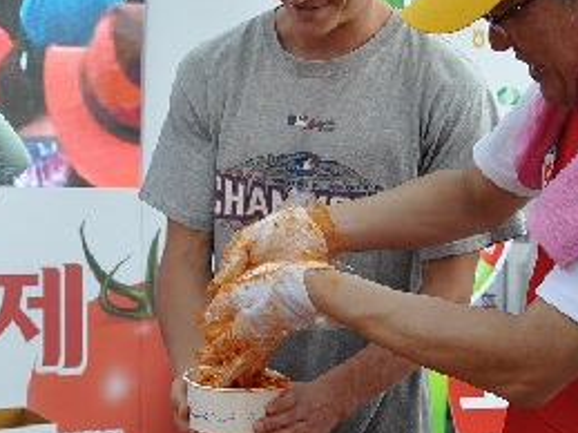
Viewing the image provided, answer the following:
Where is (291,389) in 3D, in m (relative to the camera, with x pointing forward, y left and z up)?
(1.60, 0.00, -0.24)

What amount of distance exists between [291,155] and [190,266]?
11.4 inches

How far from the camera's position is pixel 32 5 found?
417cm

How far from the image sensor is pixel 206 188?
6.48 feet

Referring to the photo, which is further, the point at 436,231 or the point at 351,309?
the point at 436,231

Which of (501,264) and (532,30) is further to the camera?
(501,264)

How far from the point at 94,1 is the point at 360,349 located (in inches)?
107

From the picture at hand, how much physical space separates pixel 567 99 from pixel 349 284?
356mm

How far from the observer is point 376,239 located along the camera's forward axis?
1.70 m

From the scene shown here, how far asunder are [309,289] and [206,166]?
0.53 metres

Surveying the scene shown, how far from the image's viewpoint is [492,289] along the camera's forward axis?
5.37m

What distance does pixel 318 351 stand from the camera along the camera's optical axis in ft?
6.15

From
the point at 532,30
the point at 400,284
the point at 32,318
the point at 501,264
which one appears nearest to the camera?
the point at 532,30

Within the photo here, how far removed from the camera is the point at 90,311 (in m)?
4.30

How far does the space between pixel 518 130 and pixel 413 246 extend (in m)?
0.24

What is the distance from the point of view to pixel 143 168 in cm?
440

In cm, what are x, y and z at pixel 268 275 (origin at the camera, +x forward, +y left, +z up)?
(153, 3, -8)

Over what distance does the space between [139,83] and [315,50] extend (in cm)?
253

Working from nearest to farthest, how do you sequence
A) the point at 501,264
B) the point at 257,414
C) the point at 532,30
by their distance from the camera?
the point at 532,30 < the point at 257,414 < the point at 501,264

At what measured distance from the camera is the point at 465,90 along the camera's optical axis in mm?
1899

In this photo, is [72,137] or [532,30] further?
[72,137]

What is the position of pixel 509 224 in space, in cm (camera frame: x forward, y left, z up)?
(191, -37, -1)

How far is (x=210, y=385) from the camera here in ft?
5.21
